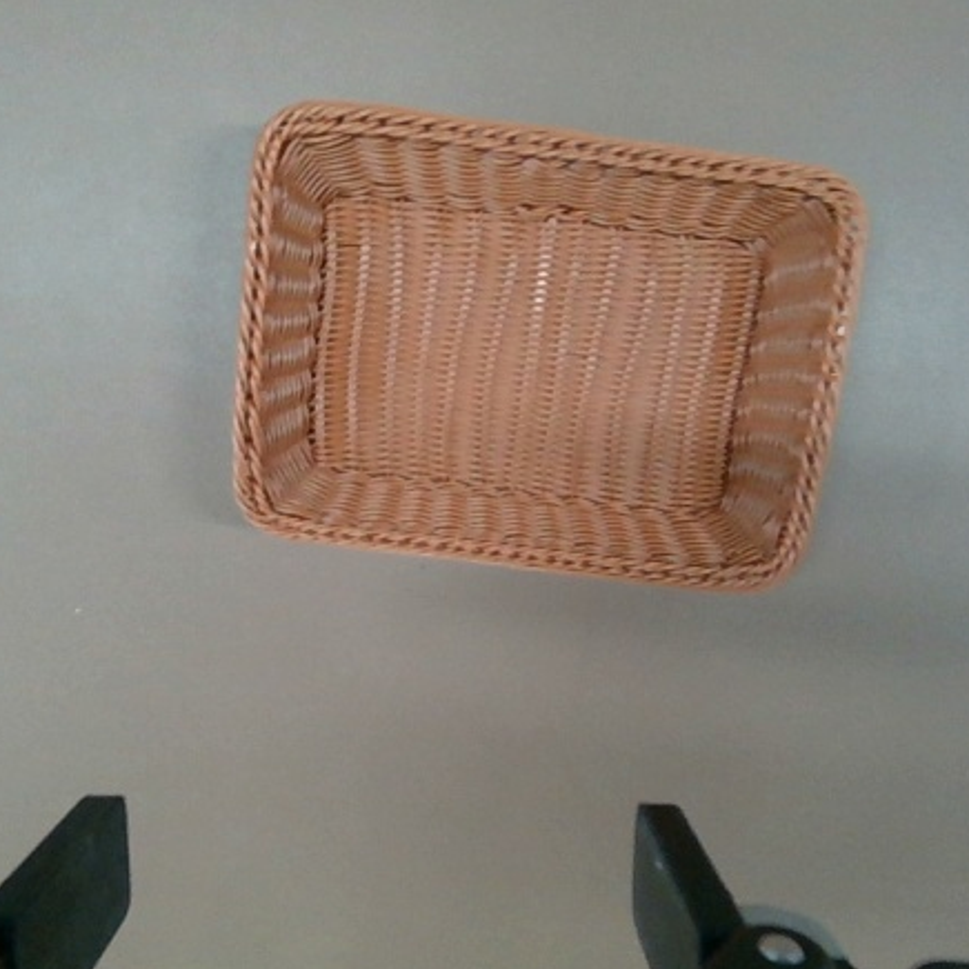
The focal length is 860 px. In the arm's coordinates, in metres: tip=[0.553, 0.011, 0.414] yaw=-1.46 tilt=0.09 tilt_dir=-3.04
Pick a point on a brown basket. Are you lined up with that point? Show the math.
Brown basket: pixel (532, 347)
Going straight down, the gripper lands at: (422, 519)
Offset right in the image ≈ 0.072 m
Offset up in the image ≈ 0.105 m
Image right, in the arm's axes = (cos(yaw), sin(yaw)) = (cos(-1.46), sin(-1.46)) = (0.111, -0.994)
Image up, in the arm's axes = (-sin(yaw), cos(yaw)) = (0.994, 0.111)
Move = offset right × image right + offset up × image up = 0.072 × (0.111, -0.994) + 0.105 × (0.994, 0.111) = (0.112, -0.060) m
Goal = tip + move = (0.553, 0.011) + (0.112, -0.060) = (0.665, -0.049) m
Length of the move = √(0.112² + (-0.060)²) = 0.127 m
Lined up (within 0.02 m)? 0.127 ≥ 0.02, so no
